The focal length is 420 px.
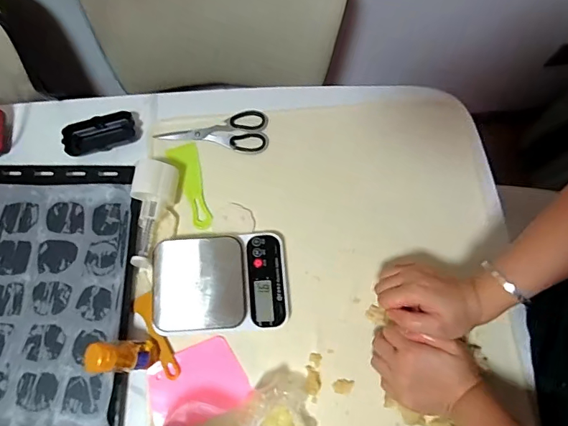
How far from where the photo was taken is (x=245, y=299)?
0.547 m

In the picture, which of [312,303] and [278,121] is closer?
[312,303]

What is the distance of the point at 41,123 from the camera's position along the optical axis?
63.9cm

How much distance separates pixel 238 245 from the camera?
0.562 m

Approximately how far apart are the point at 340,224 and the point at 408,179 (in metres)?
0.125

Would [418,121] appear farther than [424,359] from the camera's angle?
Yes

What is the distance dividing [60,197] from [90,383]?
272mm

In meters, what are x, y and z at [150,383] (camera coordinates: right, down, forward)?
(-0.172, 0.220, 0.518)

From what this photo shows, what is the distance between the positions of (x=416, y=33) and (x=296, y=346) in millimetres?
811

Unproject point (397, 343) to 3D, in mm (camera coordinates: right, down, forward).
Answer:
(130, 152, 499)

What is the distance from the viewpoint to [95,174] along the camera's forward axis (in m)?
0.599

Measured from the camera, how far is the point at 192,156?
2.065ft

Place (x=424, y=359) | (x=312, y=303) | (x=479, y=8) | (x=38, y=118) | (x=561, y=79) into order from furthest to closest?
(x=561, y=79)
(x=479, y=8)
(x=38, y=118)
(x=312, y=303)
(x=424, y=359)

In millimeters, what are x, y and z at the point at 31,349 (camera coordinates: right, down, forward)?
(-344, 186, 531)

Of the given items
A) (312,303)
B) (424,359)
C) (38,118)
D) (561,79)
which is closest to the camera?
(424,359)

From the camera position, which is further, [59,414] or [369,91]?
[369,91]

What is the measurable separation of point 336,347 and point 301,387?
70mm

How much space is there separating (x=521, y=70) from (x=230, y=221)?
108.3 cm

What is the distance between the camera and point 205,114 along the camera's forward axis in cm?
65.4

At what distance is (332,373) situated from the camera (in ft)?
1.797

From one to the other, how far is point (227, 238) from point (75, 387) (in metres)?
0.283

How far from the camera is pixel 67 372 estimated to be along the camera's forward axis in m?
0.526

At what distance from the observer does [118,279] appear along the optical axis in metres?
0.565
